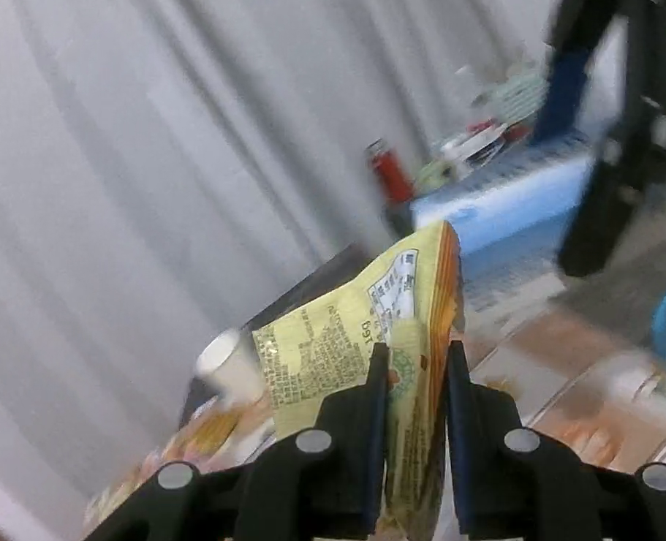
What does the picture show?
A black robotic gripper holds a yellow printed packet in front of a pale curtain and a cluttered surface.
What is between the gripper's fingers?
A yellow printed packet
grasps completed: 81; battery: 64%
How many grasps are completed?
81 grasps have been completed.
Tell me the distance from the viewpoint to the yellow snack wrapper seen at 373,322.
around 13 centimeters
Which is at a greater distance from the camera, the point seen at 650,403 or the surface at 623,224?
the point seen at 650,403
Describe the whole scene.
Two black gripper fingers hold a crinkled yellow packet with dark printed text. Behind it are a white cup, a blue and white box with assorted items on top, and a red object. A pale grey curtain hangs across the background, and the view is tilted.
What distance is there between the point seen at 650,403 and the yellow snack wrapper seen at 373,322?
around 22 centimeters
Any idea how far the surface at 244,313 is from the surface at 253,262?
around 15 centimeters
